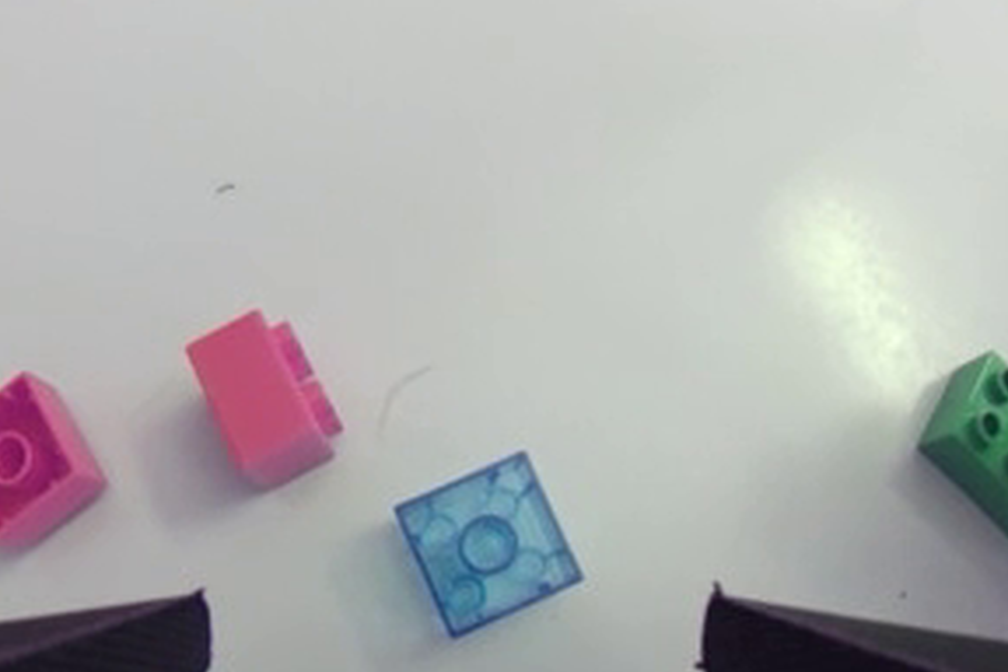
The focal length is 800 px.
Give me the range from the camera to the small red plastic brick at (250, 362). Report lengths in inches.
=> 6.6 in
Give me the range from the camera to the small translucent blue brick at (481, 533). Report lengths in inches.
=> 6.7 in
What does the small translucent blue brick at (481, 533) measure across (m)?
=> 0.030 m
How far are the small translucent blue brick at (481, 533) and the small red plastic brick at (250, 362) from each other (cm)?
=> 6.2 cm
